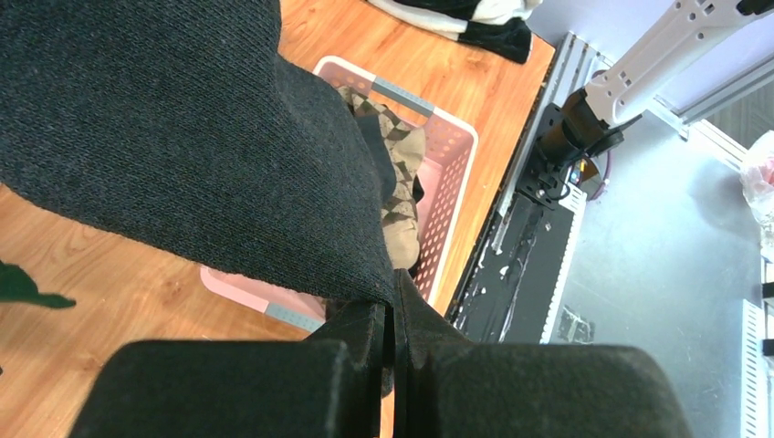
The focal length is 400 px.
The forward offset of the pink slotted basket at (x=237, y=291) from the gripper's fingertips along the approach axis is 8.7 centimeters.
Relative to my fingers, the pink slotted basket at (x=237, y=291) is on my left.
